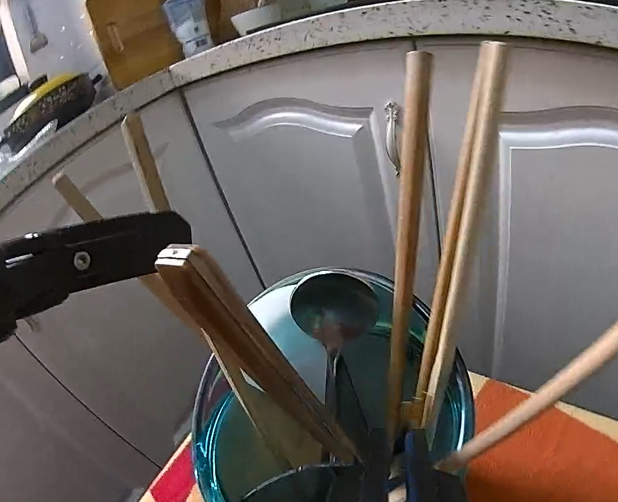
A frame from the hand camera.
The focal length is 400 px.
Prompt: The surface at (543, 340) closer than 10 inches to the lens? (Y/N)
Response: N

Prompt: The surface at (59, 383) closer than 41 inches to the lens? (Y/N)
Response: Y

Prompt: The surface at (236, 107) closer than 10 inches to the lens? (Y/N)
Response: N

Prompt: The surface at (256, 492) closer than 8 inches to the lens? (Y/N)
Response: Y

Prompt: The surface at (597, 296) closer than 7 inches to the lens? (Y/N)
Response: N

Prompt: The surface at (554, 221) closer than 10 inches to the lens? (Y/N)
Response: N

